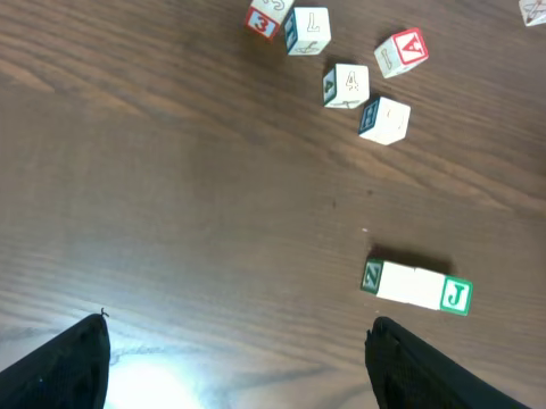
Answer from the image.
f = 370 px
<question>For alignment with the whitish block at (308,21), is a left correction of the hand required? (Y/N)</question>
<answer>N.</answer>
<question>Do you need to move left to be aligned with the red-faced cube at (402,52)? (Y/N)</question>
<answer>N.</answer>
<question>How far away along the pointing direction is the whitish block at (308,21) from the gripper fingertips?</question>
<answer>277 mm.</answer>
<question>how far forward must the claw go to be level with the red-faced cube at (402,52)</question>
<answer>283 mm.</answer>
<question>Check the wrist cam and decide if the hand goes up or down to aim at the red-faced cube at (402,52).</question>
<answer>Up.</answer>
